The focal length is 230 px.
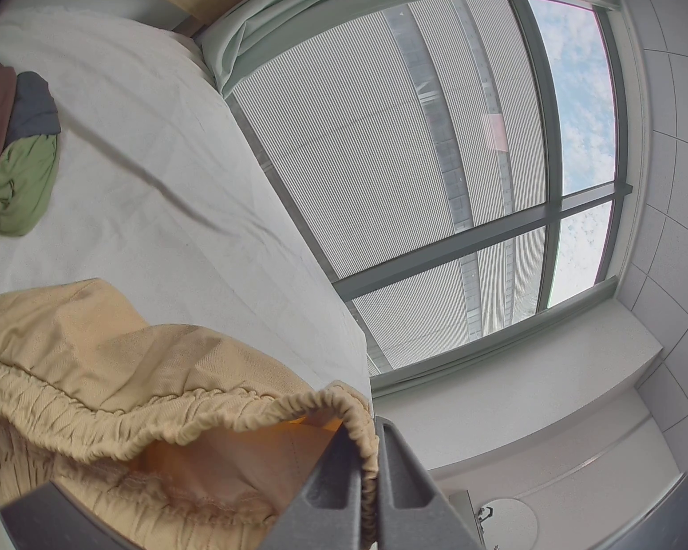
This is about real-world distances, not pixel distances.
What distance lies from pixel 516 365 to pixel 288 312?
6.342ft

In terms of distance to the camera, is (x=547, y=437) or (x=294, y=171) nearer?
(x=294, y=171)

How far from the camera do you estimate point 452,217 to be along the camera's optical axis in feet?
4.337

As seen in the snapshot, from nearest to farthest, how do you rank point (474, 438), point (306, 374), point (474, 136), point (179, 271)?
point (179, 271), point (306, 374), point (474, 136), point (474, 438)

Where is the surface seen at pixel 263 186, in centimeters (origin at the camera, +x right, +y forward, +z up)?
(-34.5, 94.8, 38.3)

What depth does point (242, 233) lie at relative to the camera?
0.661 metres

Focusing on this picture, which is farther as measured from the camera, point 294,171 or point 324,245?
point 324,245

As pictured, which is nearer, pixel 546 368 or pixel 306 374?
pixel 306 374

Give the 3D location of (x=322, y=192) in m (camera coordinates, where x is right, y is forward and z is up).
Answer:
(-0.118, 1.190, 0.434)

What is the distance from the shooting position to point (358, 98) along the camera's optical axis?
937mm

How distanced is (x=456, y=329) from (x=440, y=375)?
16.99 inches

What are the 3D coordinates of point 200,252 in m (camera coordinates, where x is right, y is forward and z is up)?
(-0.316, 0.469, 0.055)

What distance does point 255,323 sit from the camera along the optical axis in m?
0.555

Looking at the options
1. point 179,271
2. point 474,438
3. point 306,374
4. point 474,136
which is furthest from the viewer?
point 474,438

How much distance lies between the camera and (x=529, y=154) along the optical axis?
1087 millimetres

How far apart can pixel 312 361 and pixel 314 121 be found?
1.044 meters

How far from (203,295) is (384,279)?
110.1cm

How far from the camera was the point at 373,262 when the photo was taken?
1.473 meters

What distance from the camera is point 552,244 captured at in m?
1.351

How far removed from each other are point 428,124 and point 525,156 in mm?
686

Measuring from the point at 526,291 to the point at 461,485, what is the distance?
6.087 ft

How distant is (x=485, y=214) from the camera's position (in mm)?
1319

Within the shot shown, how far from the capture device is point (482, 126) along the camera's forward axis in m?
1.010
